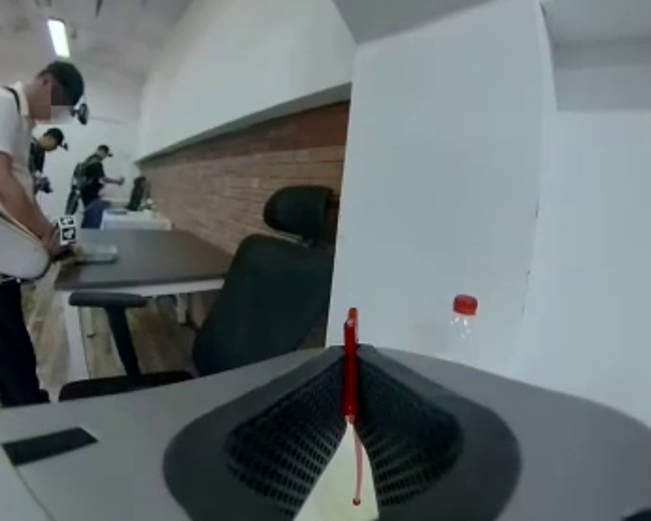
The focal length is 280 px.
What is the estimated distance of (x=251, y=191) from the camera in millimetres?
1274

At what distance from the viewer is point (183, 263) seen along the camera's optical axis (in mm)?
1216

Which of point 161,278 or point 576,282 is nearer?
point 576,282

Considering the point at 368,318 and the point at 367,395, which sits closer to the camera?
the point at 367,395

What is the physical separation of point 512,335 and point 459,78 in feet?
1.35

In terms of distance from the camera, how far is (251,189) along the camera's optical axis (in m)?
1.27

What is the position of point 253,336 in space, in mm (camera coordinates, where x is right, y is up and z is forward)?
(-205, -222, 826)

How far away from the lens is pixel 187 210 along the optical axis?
1984mm

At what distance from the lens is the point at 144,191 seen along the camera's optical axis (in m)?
3.15

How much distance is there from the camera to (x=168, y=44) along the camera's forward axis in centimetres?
241.8

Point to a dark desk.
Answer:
(131, 261)

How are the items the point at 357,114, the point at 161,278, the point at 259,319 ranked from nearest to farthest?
the point at 357,114 < the point at 259,319 < the point at 161,278

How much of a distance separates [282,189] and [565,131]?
0.82 meters

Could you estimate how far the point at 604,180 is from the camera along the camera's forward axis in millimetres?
361

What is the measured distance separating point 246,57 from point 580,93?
1228mm

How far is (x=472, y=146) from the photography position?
381 mm

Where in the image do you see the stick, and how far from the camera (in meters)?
[350, 372], 0.111 meters

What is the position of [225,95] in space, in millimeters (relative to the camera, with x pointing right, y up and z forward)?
(-496, 768, 1188)

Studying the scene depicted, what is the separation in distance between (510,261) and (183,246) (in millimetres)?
1556
